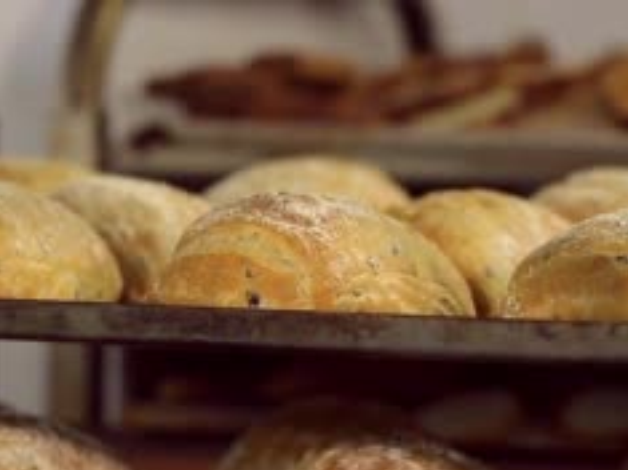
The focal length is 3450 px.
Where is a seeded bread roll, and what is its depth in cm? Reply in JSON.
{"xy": [311, 260], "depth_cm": 160.1}
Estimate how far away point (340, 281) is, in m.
1.60
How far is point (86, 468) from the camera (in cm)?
166.4
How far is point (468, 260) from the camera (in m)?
1.72
